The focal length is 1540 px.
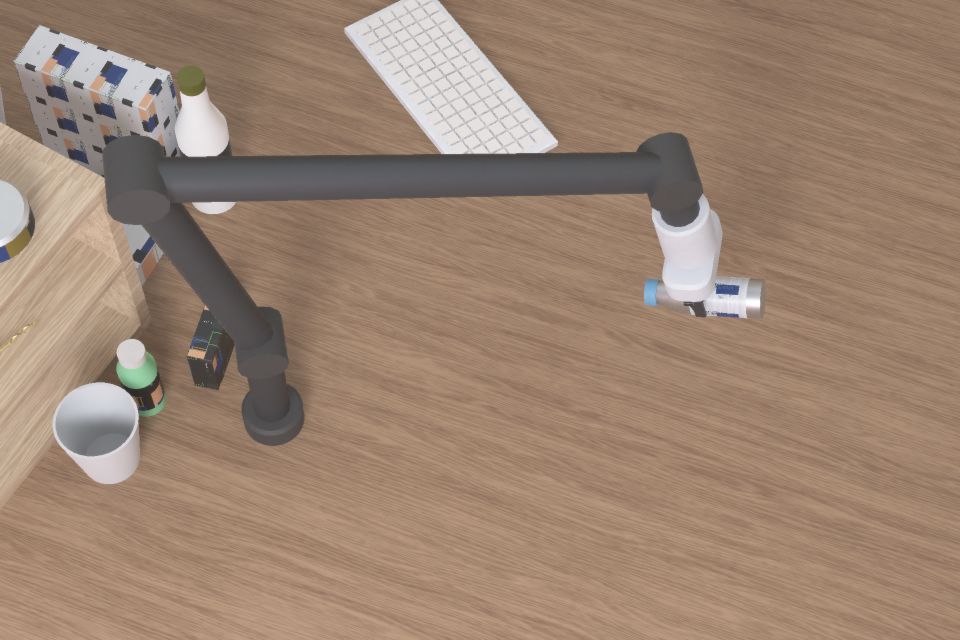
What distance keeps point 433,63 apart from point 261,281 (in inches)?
15.03

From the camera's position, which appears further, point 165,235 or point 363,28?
point 363,28

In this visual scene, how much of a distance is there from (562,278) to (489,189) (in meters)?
0.47

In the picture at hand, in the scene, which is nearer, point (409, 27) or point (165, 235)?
point (165, 235)

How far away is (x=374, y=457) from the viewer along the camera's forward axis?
173.7cm

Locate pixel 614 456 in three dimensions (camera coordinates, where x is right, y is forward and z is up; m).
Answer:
(0.152, 1.748, -0.155)

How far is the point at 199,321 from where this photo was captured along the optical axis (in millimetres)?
1733

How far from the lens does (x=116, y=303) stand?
1779 millimetres

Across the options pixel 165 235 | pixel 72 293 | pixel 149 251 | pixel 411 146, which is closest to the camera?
pixel 165 235

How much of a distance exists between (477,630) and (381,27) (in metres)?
0.82

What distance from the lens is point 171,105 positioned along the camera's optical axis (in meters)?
1.76

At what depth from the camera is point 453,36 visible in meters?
2.02

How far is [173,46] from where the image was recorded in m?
2.02

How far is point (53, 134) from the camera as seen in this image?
6.011 ft

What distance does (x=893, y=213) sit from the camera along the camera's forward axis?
6.313ft

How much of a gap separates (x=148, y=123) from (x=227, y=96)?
10.56 inches

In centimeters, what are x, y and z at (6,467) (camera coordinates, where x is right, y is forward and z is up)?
(-52.1, 169.7, -16.2)

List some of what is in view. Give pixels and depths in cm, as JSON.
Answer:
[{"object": "box", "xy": [93, 97], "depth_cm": 172.3}, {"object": "keyboard", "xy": [447, 81], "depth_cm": 198.1}]
